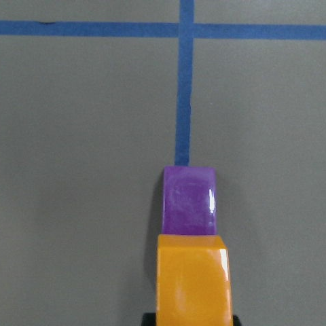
Measured from the camera, the spot at pixel (185, 288) is 5.4 inches away.
From the viewpoint of this photo, the orange brick seen at (191, 278) is 5.4 inches away.
The segment joining the orange brick seen at (191, 278) and the spot at pixel (160, 142) has a length of 4.0 inches.
